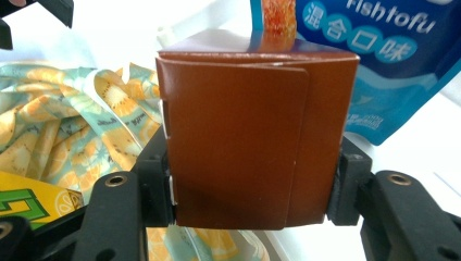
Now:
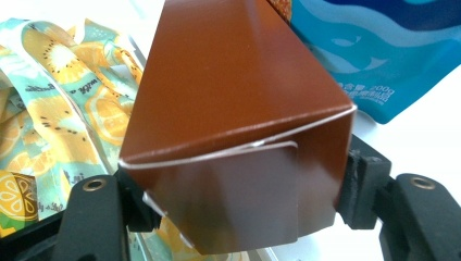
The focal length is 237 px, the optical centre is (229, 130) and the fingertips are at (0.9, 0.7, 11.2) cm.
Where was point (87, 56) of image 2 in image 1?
[127, 90]
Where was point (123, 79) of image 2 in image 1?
[155, 109]
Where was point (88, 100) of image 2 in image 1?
[141, 130]
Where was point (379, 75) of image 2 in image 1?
[369, 107]
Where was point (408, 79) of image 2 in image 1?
[391, 111]
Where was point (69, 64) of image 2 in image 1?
[122, 101]
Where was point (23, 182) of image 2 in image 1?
[74, 196]
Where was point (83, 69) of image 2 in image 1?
[133, 104]
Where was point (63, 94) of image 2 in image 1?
[123, 126]
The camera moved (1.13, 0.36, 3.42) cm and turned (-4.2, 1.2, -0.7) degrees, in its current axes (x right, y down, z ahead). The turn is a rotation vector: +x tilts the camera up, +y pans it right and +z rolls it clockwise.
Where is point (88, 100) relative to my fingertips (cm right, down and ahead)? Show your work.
In image 1: (141, 130)
Lens distortion: small
Corrected for the turn = (141, 130) rotated by (4.2, -1.2, 0.7) degrees = (135, 111)
Parallax in x = 135 - 88 = 47 px
Pixels from centre = 135 - 229 = -94 px
Depth = (focal length · move right - pixels from centre · move ahead) / parallax = (237 · 1.13 - (-94) · 3.42) / 47 = (267.81 - (-321.48)) / 47 = 589.29 / 47 = 12.5 cm
Right of the camera = (x - centre x) · depth / focal length = (88 - 229) · 12.5 / 237 = -7.4 cm
Down from the camera = (y - centre y) · depth / focal length = (100 - 130) · 12.5 / 237 = -1.6 cm
Offset = (right, down, depth) - fingertips = (-7.4, -1.6, 12.5) - (0.9, 0.7, 11.2) = (-8.3, -2.3, 1.3) cm
Would the fingertips close on that exact spot? no
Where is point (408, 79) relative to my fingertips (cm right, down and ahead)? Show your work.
In image 1: (391, 111)
Lens distortion: small
Corrected for the turn = (391, 111) rotated by (4.2, -1.2, 0.7) degrees = (385, 96)
Parallax in x = 385 - 408 = -23 px
Pixels from centre = 385 - 229 = 156 px
Depth = (focal length · move right - pixels from centre · move ahead) / parallax = (237 · 1.13 - 156 · 3.42) / (-23) = (267.81 - 533.52) / (-23) = -265.71 / (-23) = 11.6 cm
Right of the camera = (x - centre x) · depth / focal length = (408 - 229) · 11.6 / 237 = 8.8 cm
Down from the camera = (y - centre y) · depth / focal length = (79 - 130) · 11.6 / 237 = -2.5 cm
Offset = (right, down, depth) - fingertips = (8.8, -2.5, 11.6) - (0.9, 0.7, 11.2) = (7.9, -3.2, 0.4) cm
Would the fingertips close on that exact spot? no
